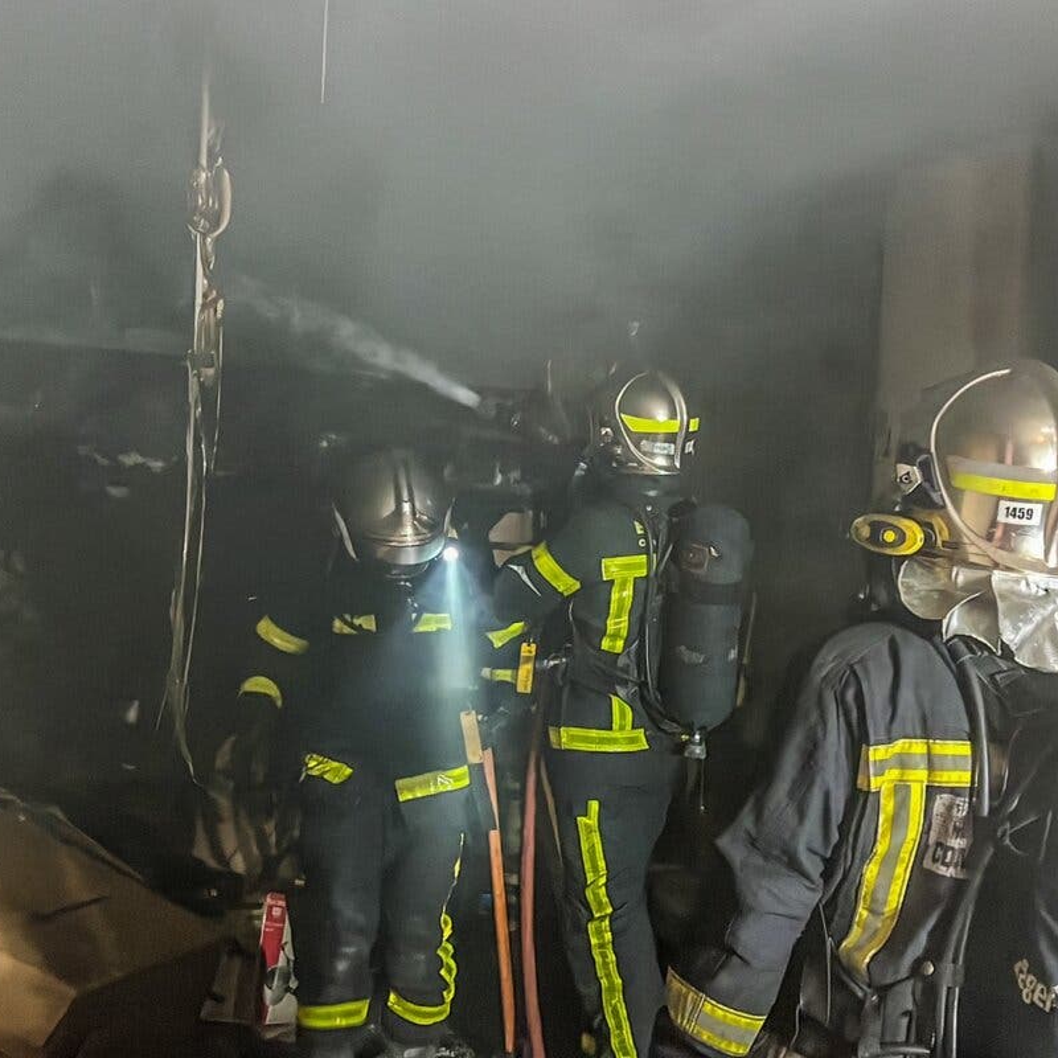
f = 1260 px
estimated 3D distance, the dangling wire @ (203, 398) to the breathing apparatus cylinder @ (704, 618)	1.18 metres
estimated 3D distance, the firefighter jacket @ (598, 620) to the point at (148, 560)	1.00 metres
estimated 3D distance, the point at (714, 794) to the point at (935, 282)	1.13 metres
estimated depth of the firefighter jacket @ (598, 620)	2.85 metres
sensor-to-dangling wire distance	2.72 metres
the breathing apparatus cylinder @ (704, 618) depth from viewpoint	2.68 metres
